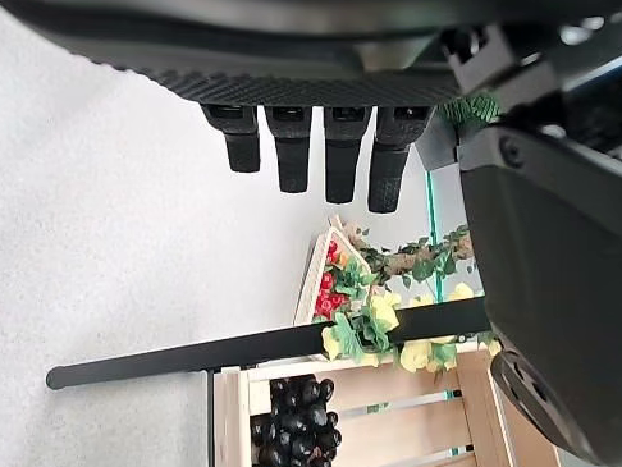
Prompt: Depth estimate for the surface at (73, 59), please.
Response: approximately 706 millimeters

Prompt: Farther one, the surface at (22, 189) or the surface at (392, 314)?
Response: the surface at (22, 189)

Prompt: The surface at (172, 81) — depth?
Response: approximately 75 millimeters

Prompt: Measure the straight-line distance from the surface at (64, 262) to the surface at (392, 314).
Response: approximately 533 millimeters

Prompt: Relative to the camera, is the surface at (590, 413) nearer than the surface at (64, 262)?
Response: yes

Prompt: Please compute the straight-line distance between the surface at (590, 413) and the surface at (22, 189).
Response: approximately 704 millimeters

